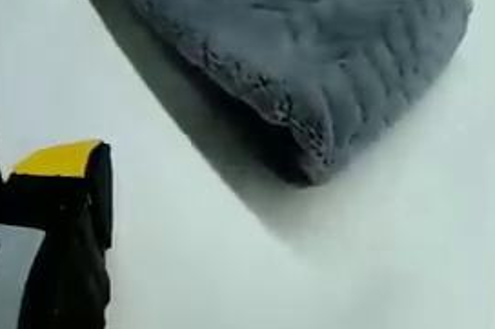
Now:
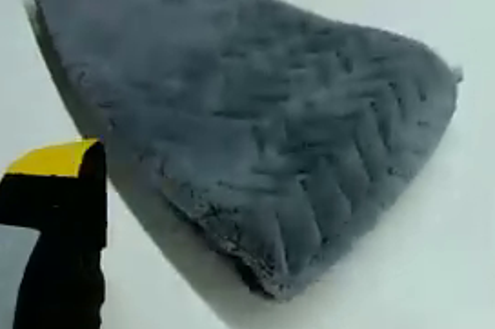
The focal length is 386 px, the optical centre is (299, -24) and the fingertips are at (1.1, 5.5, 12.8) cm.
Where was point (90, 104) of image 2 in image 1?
out of view
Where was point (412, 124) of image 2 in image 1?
[432, 34]
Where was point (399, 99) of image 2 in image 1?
[422, 9]
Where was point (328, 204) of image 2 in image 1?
[366, 88]
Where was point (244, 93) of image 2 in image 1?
out of view
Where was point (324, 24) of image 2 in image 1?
out of view
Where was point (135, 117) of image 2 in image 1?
out of view
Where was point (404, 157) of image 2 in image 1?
[427, 61]
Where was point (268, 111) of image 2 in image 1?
[299, 8]
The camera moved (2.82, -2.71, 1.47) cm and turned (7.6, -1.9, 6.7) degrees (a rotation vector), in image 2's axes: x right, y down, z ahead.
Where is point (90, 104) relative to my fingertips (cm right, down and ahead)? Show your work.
In image 1: out of view, so can't triangulate
Depth ≈ 18.6 cm
Right of the camera ≈ -11.8 cm
Down from the camera ≈ 7.2 cm
Offset = (right, down, depth) - fingertips = (-11.8, 7.2, 18.6) - (1.1, 5.5, 12.8) = (-12.9, 1.7, 5.8) cm
Between the fingers? no
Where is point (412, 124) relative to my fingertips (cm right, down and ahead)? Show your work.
In image 1: (432, 34)
Lens distortion: too large to triangulate
Depth ≈ 18.5 cm
Right of the camera ≈ 5.9 cm
Down from the camera ≈ 7.7 cm
Offset = (right, down, depth) - fingertips = (5.9, 7.7, 18.5) - (1.1, 5.5, 12.8) = (4.8, 2.2, 5.7) cm
Between the fingers? no
